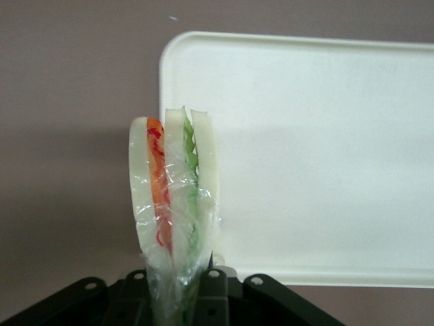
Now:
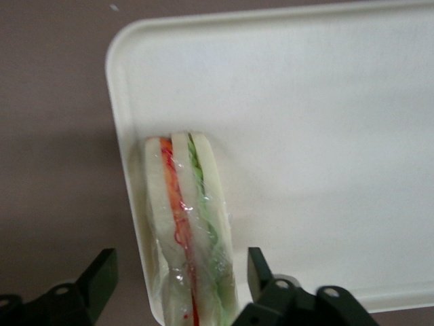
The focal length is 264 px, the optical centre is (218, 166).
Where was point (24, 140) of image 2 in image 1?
[89, 107]
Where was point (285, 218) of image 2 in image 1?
[279, 198]
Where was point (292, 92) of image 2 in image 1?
[297, 100]
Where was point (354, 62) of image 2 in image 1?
[347, 84]
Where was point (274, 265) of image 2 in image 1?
[265, 235]
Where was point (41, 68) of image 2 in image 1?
[112, 56]
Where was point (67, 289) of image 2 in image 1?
on the gripper
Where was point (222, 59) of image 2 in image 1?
[248, 67]
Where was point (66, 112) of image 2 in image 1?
[124, 90]
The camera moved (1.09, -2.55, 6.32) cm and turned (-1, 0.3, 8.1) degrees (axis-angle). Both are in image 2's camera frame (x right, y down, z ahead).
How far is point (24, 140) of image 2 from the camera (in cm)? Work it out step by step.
Match in image 1: (89, 107)
Lens distortion: small
Corrected for the turn = (89, 107) rotated by (1, -0.3, -8.1) degrees = (79, 121)
Shift in x = 79 - 24 = 55 px
Pixels from centre = 79 - 218 = -139 px
Depth = (focal length · move right - pixels from centre · move ahead) / shift = (264 · 1.09 - (-139) · 6.32) / 55 = (287.76 - (-878.48)) / 55 = 1166.24 / 55 = 21.2 cm
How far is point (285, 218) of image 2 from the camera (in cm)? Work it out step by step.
Match in image 1: (279, 198)
Lens distortion: small
Corrected for the turn = (279, 198) rotated by (1, -0.3, -8.1) degrees = (281, 185)
Shift in y = 185 - 218 = -33 px
Pixels from centre = 185 - 166 = 19 px
Depth = (focal length · move down - pixels from centre · move ahead) / shift = (264 · (-2.55) - 19 · 6.32) / (-33) = (-673.2 - 120.08) / (-33) = -793.28 / (-33) = 24.0 cm
